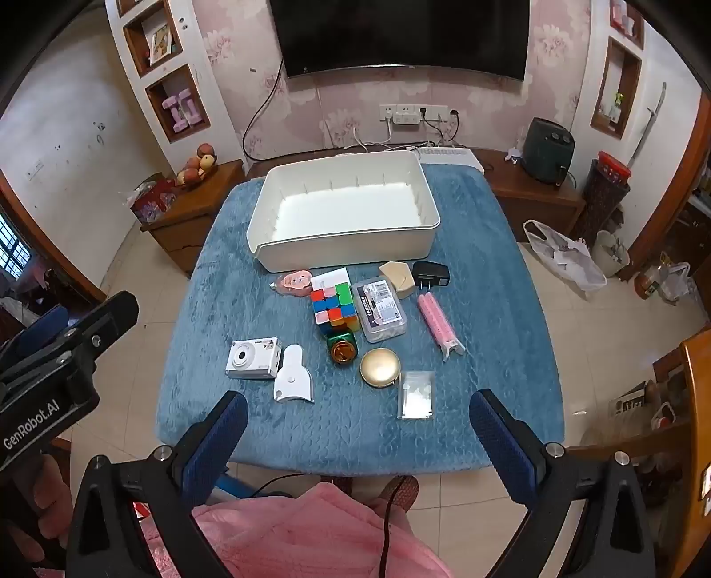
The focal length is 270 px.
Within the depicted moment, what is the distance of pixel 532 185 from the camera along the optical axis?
3.251ft

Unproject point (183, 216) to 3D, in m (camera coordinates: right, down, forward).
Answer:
(-0.761, -0.420, 0.958)

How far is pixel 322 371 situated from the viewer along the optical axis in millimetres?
375

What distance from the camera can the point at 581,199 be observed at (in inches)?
37.37

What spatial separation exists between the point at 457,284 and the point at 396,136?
1118 millimetres

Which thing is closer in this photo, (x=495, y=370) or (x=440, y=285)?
(x=495, y=370)

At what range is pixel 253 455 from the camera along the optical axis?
0.32 m

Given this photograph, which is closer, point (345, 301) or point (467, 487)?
point (345, 301)

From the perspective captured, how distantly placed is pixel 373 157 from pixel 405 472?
1.826 feet

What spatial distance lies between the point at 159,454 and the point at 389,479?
0.96 metres

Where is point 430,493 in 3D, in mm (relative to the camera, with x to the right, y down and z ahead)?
(250, 633, 791)

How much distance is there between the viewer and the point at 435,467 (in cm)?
29.6

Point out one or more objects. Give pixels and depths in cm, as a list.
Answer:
- crowded cube (334, 307): 36.3 cm

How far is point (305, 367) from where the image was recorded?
37.8 centimetres

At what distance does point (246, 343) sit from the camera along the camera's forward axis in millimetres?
382

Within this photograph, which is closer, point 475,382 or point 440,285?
point 475,382

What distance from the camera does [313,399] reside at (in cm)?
35.3

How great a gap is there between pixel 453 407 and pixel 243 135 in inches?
58.61
